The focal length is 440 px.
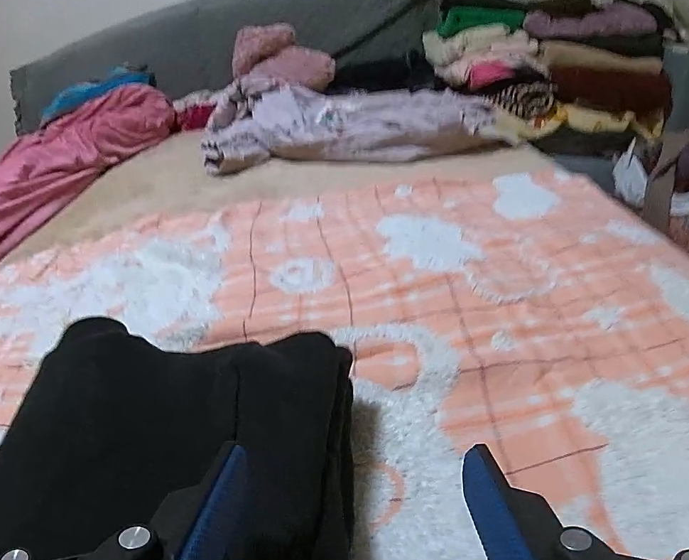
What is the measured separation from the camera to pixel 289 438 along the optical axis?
6.91 inches

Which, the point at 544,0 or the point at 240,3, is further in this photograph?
the point at 240,3

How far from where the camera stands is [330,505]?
0.154 m

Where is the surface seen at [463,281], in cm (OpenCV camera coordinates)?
(9.8, 0.0, 35.3)

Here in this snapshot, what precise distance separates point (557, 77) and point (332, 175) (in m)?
1.140

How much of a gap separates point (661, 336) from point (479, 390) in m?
0.156

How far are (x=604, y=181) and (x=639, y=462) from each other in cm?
137.8

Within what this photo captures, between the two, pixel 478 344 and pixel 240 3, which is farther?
pixel 240 3

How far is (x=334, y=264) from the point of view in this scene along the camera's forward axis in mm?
410

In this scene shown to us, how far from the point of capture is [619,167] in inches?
47.49

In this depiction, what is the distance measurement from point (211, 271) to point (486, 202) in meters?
0.328

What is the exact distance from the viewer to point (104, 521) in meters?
0.148

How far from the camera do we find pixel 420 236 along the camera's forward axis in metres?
0.442

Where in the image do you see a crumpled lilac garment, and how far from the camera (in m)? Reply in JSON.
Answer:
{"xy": [359, 126], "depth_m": 0.799}

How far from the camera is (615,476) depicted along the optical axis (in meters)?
0.171

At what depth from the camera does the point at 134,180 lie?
960 mm

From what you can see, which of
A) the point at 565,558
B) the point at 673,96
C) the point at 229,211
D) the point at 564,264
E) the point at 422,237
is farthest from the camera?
the point at 673,96

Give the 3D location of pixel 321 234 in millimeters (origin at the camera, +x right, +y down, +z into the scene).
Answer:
(-25, -51, 480)
